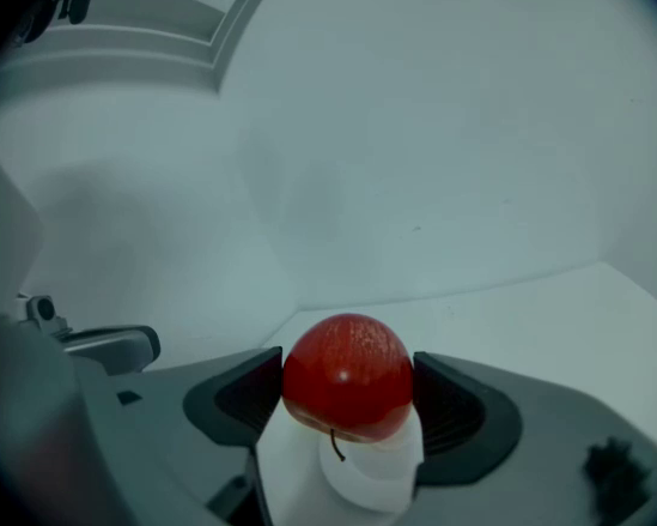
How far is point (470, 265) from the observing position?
0.926 feet

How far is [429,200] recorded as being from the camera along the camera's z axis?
0.936 ft

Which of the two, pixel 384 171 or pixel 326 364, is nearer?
pixel 326 364

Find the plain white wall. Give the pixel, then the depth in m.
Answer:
[466, 135], 0.210 m

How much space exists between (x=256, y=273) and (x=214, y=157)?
37.5cm

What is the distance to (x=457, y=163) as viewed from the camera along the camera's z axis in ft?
0.773

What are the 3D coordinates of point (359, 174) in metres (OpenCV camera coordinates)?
(0.060, -0.178, 0.336)

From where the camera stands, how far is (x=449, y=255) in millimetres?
300

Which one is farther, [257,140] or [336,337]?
[257,140]

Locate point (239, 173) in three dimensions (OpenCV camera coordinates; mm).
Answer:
(-283, -279, 511)

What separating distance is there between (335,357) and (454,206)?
32.3cm

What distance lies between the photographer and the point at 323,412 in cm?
6.2

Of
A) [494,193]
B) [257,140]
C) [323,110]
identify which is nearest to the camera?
[494,193]

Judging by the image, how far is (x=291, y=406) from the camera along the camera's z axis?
0.236 feet

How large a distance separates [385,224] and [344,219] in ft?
0.311

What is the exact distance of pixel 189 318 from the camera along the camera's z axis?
36.6 centimetres

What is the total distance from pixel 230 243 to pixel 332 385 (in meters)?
0.502

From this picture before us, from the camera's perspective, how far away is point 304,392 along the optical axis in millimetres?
67
